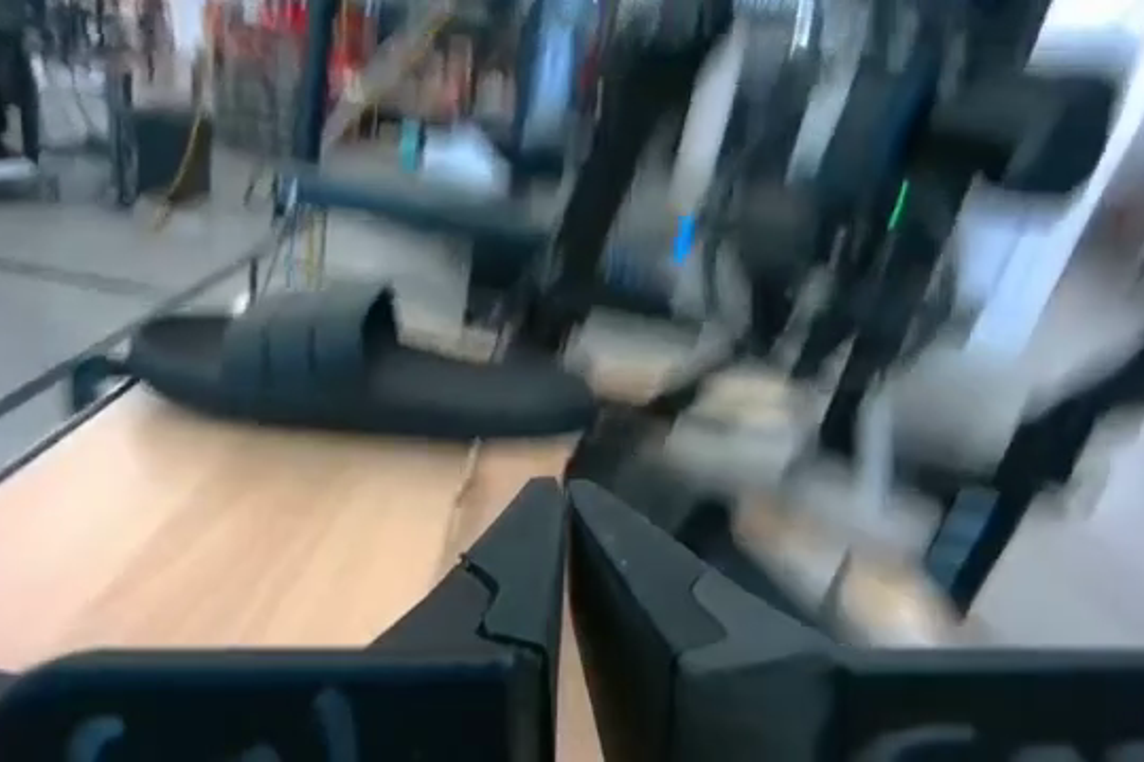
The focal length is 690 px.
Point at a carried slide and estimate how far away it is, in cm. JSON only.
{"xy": [295, 363], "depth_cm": 37.1}
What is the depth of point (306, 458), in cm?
35.8
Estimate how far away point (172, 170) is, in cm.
391.6
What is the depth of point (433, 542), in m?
0.315
